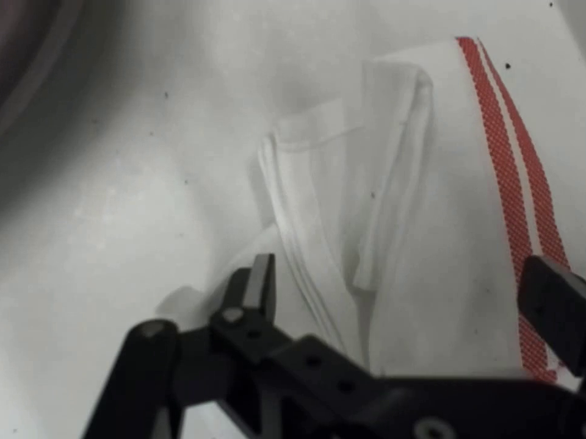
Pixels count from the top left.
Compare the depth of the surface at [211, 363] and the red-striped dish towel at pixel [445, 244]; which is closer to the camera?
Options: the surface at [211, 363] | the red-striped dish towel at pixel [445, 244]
the surface at [211, 363]
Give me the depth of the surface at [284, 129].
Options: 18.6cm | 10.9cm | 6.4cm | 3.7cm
18.6cm
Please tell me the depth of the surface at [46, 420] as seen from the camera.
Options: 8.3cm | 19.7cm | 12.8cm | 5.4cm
19.7cm
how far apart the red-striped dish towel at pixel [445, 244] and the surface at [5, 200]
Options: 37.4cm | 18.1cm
18.1cm
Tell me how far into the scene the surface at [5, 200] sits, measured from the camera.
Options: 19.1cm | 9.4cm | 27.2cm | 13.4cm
19.1cm
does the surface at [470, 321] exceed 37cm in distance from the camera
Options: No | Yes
No
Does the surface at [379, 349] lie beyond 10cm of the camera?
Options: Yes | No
Yes
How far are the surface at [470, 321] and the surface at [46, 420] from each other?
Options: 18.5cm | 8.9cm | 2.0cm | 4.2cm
18.5cm
